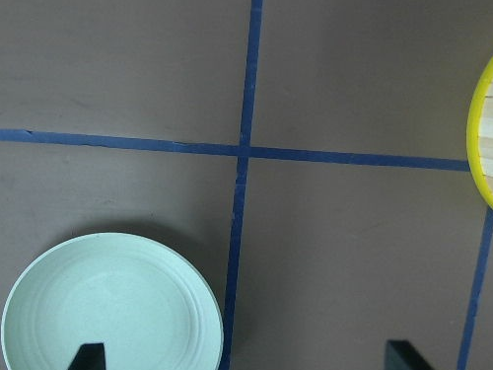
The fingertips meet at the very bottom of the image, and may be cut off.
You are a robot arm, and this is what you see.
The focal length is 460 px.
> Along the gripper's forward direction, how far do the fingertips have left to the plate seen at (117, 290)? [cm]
~26.4 centimetres
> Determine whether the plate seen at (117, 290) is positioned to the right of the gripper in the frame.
No
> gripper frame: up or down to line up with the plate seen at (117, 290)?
Down
